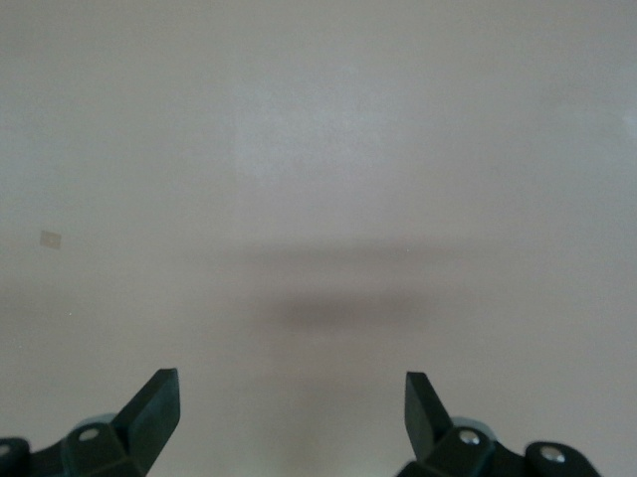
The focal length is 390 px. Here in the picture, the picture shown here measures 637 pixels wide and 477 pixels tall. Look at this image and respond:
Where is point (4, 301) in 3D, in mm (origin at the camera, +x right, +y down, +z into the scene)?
(-483, 94, 582)

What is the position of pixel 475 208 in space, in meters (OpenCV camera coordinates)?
(0.224, -0.046, 0.557)

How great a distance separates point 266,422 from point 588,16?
75.1cm

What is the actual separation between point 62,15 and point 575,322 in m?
0.862

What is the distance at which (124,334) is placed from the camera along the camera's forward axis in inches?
23.13

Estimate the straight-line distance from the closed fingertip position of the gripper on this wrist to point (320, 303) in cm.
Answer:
41.6

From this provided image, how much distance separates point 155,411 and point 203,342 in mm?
487

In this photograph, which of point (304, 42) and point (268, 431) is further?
point (268, 431)

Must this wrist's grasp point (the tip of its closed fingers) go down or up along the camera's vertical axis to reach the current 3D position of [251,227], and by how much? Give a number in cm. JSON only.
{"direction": "up", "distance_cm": 7.9}

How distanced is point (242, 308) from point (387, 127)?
33.9 cm

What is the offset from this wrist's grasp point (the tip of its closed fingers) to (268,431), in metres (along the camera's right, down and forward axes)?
(-0.073, 0.246, 0.445)

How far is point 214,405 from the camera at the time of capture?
60.3 cm

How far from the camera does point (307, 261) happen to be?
0.569 meters

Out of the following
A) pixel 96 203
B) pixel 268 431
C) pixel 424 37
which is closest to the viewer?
pixel 424 37

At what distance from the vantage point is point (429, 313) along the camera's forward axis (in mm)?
580

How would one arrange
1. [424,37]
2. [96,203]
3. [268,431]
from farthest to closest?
[268,431] → [96,203] → [424,37]

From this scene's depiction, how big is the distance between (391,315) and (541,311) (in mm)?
228

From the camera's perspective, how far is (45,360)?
0.594 metres

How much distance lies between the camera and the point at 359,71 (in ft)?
1.744

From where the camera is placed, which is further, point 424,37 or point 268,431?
point 268,431

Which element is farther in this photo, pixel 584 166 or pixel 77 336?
pixel 77 336

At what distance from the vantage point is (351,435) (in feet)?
1.997

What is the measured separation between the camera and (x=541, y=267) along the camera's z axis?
0.569 metres

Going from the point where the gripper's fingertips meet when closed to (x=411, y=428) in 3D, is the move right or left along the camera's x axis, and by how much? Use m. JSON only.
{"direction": "right", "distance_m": 0.043}

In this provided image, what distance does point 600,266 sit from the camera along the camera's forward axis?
0.568 m

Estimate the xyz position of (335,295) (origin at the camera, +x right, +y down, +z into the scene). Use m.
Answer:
(0.022, 0.083, 0.576)

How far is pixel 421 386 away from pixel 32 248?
64.1 cm
